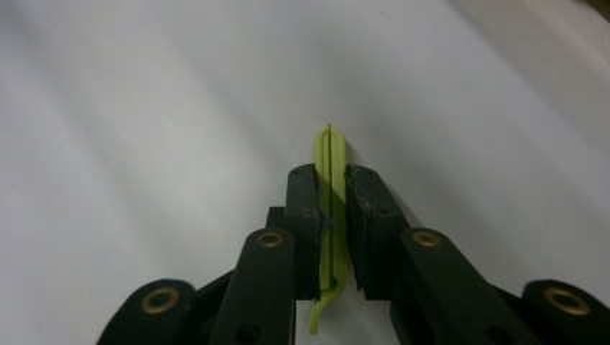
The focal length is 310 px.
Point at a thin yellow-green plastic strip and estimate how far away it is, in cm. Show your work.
Location: (328, 153)
Edge pixels: (329, 304), (334, 130)
Size in the image = √((334 − 329)² + (304 − 130)²) = 174 px
Physical size ≈ 4.8 cm
Depth = focal length × physical size ÷ size in the image = 310 × 4.8 ÷ 174 = 8.6 cm
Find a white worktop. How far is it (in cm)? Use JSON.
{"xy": [146, 108], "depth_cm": 12.3}
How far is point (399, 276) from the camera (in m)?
0.072
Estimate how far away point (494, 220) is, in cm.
11.4
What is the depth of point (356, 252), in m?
0.080
